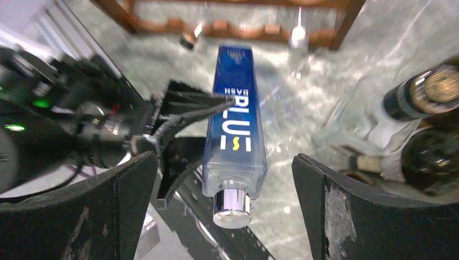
(1) A mislabeled point sits on the chrome cap at <231, 200> although it was supposed to mark the bottle at <423, 166>. Is the mistake an offset to the left or right?
(1) right
(2) left
Solution: 2
(2) After turning the printed photo 180 degrees, which side of the chrome cap at <231, 200> is the bottle at <423, 166> on, left or right?
(1) left
(2) right
Solution: 1
